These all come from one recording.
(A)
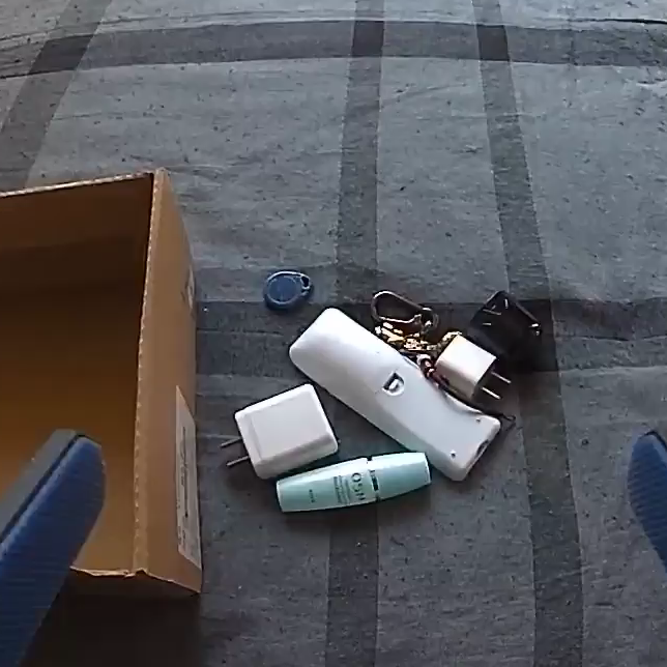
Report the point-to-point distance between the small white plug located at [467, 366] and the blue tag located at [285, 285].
134mm
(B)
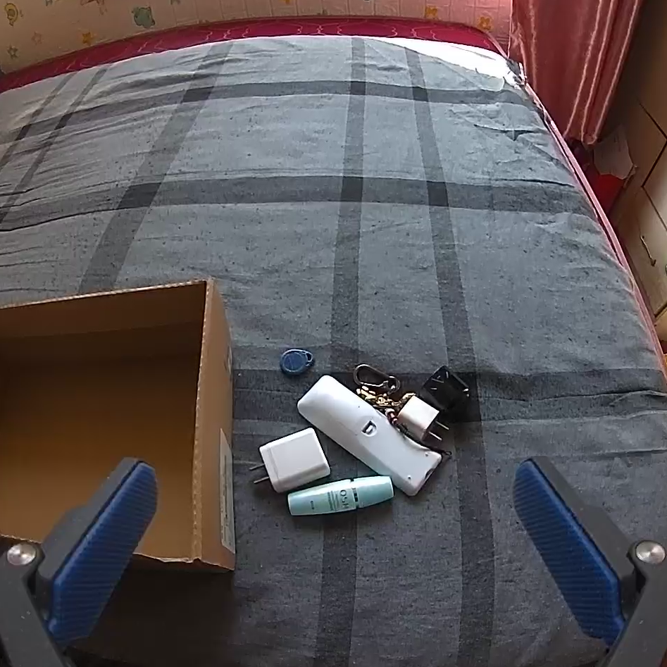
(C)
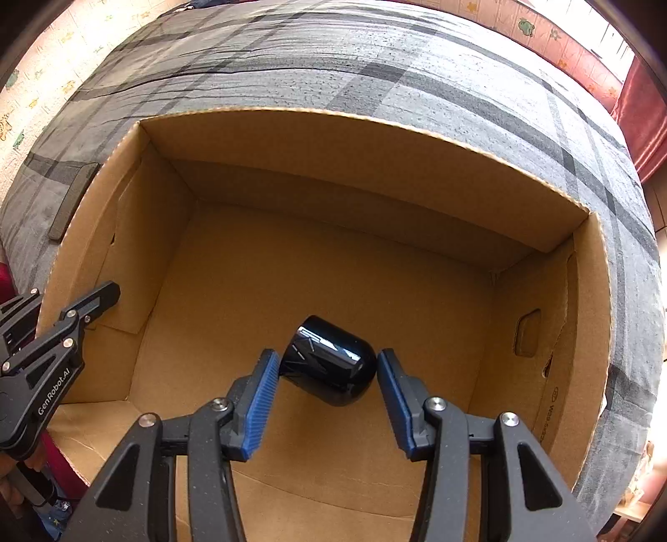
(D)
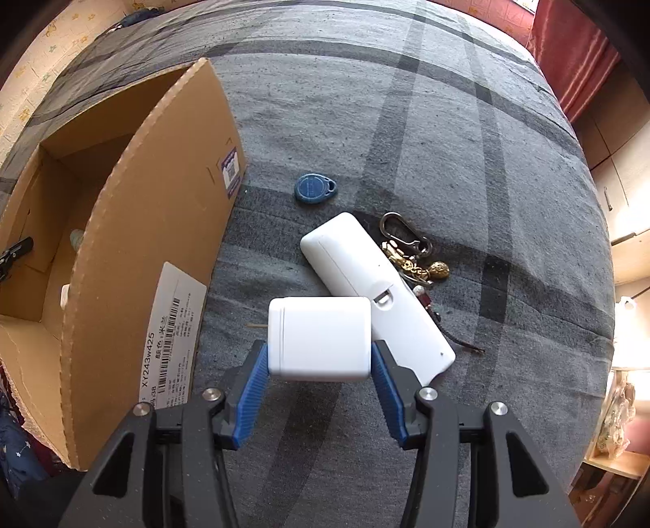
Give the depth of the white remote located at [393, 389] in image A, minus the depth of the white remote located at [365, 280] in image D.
220mm
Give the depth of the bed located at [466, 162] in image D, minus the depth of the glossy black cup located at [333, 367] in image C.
83mm
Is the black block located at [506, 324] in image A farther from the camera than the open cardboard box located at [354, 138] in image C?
yes
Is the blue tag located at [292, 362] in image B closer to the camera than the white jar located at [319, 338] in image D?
no
